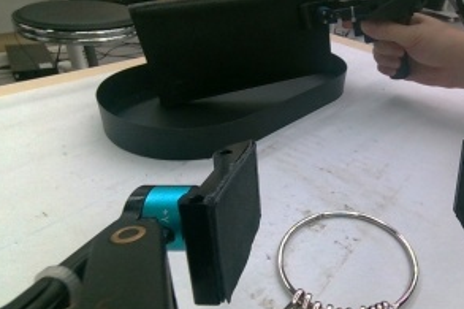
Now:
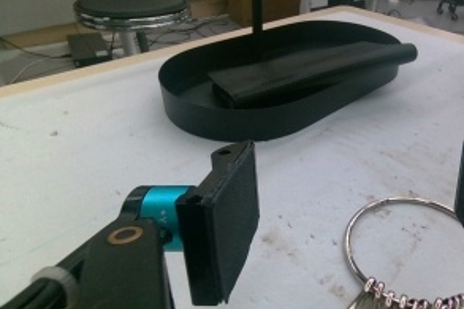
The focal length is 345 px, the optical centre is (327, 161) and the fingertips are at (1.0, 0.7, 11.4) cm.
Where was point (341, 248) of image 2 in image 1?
[274, 262]
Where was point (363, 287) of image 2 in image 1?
[291, 299]
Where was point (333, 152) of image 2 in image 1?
[274, 169]
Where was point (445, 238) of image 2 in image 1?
[375, 249]
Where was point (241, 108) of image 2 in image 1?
[185, 127]
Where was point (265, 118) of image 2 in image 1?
[209, 135]
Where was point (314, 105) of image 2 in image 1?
[260, 122]
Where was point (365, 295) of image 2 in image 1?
[292, 307]
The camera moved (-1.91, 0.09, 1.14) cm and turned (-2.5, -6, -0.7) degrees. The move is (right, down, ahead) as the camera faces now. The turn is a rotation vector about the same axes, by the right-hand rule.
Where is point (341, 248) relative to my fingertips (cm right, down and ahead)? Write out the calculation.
In image 1: (274, 262)
Lens distortion: small
With the camera's turn undone = (274, 262) rotated by (2.5, 6, 0.7) degrees = (310, 244)
Shift in x = 310 − 341 = -31 px
Pixels from centre = 310 − 327 = -17 px
Depth = (focal length × move right − pixels from centre × move ahead) ÷ shift = (345 × (-1.91) − (-17) × 1.14) ÷ (-31) = (-658.95 − (-19.38)) ÷ (-31) = -639.57 ÷ (-31) = 20.6 cm
Right of the camera = (x − centre x) × depth ÷ focal length = (341 − 327) × 20.6 ÷ 345 = 0.8 cm
Down from the camera = (y − centre y) × depth ÷ focal length = (248 − 161) × 20.6 ÷ 345 = 5.2 cm
From the fingertips = (right, down, depth) − fingertips = (0.8, 5.2, 20.6) − (1.0, 0.7, 11.4) = (-0.2, 4.5, 9.2) cm
Between the fingers? no
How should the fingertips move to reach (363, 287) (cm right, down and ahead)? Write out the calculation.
In image 1: (291, 299)
Lens distortion: small
With the camera's turn undone = (291, 299) rotated by (2.5, 6, 0.7) degrees = (326, 281)
Shift in x = 326 − 363 = -37 px
Pixels from centre = 326 − 327 = -1 px
Depth = (focal length × move right − pixels from centre × move ahead) ÷ shift = (345 × (-1.91) − (-1) × 1.14) ÷ (-37) = (-658.95 − (-1.14)) ÷ (-37) = -657.81 ÷ (-37) = 17.8 cm
Right of the camera = (x − centre x) × depth ÷ focal length = (363 − 327) × 17.8 ÷ 345 = 1.9 cm
Down from the camera = (y − centre y) × depth ÷ focal length = (287 − 161) × 17.8 ÷ 345 = 6.5 cm
From the fingertips = (right, down, depth) − fingertips = (1.9, 6.5, 17.8) − (1.0, 0.7, 11.4) = (0.9, 5.8, 6.4) cm
Between the fingers? no
